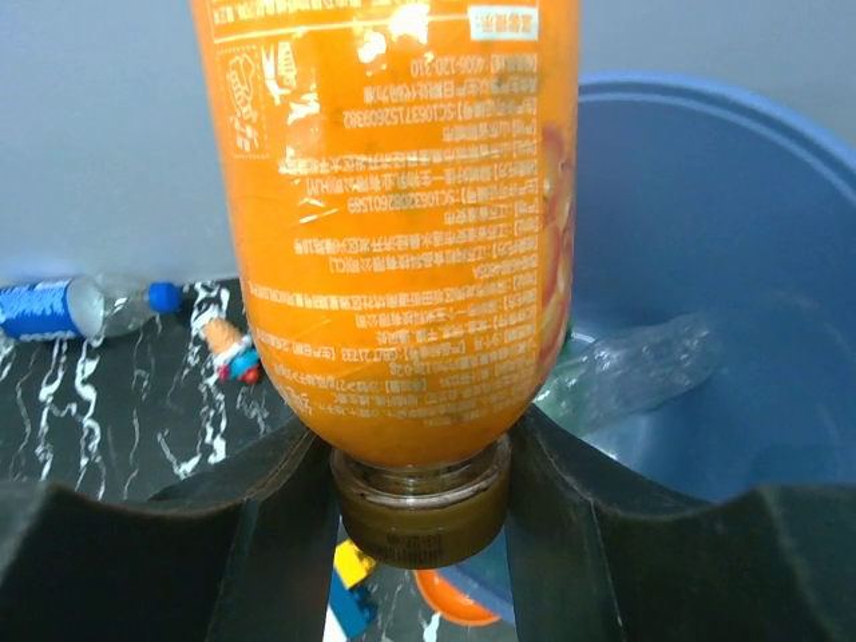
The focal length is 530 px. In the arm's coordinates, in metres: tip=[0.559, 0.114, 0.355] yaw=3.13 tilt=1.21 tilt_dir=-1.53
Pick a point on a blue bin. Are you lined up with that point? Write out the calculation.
Blue bin: at (717, 210)
Where the gripper would land if lowered vertically: (423, 396)
Error right in the picture ≈ 0.144 m
Error up in the picture ≈ 0.126 m
Picture right, in the arm's axes = (cos(yaw), sin(yaw)) = (cos(3.13), sin(3.13)) = (-1.000, 0.012)
Picture up, in the arm's axes = (-sin(yaw), cos(yaw)) = (-0.012, -1.000)
Move = error right · picture right + error up · picture up = 0.144 · (-1.000, 0.012) + 0.126 · (-0.012, -1.000) = (-0.146, -0.124) m
Goal = tip + move = (0.559, 0.114) + (-0.146, -0.124) = (0.413, -0.010) m
Distance to move = √((-0.146)² + (-0.124)²) = 0.192 m
Lined up (within 0.02 m)? 0.192 ≥ 0.02, so no
